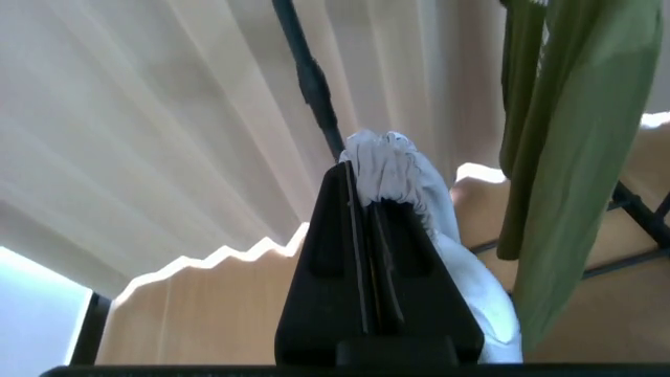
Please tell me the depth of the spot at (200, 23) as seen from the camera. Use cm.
61.1 centimetres
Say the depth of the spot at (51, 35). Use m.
0.572 metres
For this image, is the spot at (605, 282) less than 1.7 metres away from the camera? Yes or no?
Yes
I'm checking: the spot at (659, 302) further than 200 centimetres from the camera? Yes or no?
No
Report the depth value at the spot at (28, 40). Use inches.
22.5 inches
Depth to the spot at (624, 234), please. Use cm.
96.3 centimetres
